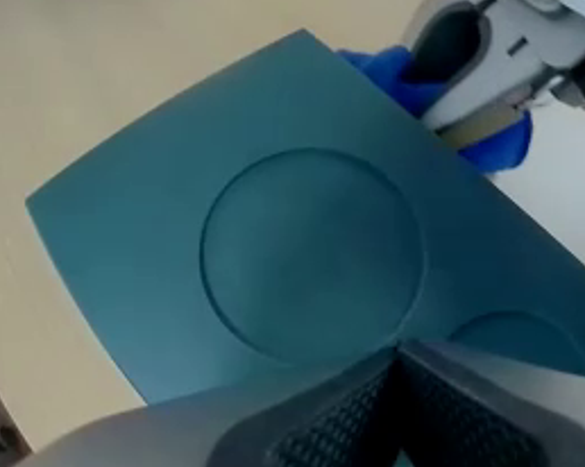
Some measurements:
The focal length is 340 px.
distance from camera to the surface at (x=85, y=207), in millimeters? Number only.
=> 126
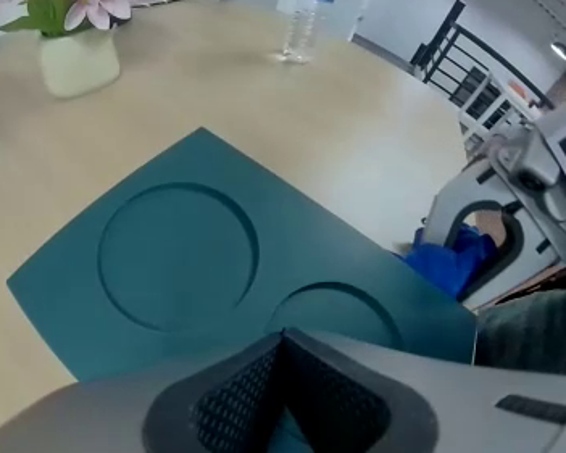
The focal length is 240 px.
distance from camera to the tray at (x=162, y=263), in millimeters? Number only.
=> 112
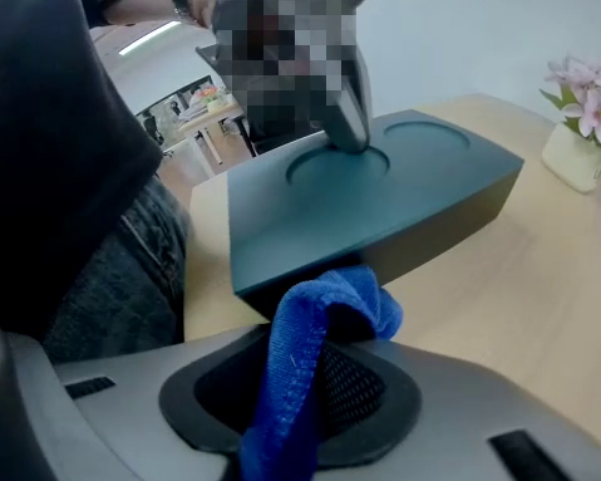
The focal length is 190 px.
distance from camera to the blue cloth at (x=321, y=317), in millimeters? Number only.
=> 90
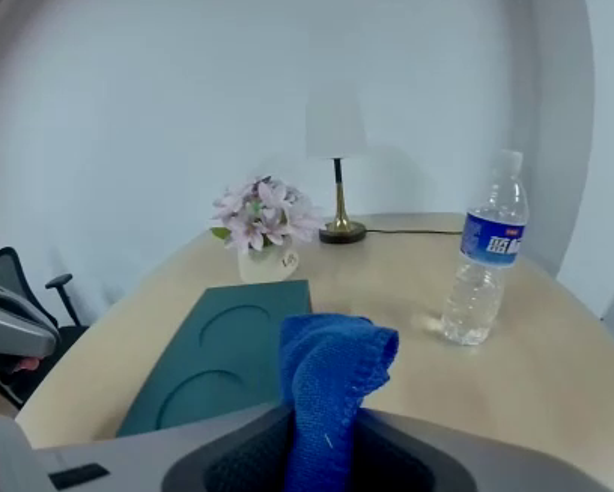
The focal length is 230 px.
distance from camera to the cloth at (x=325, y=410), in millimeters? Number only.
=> 74
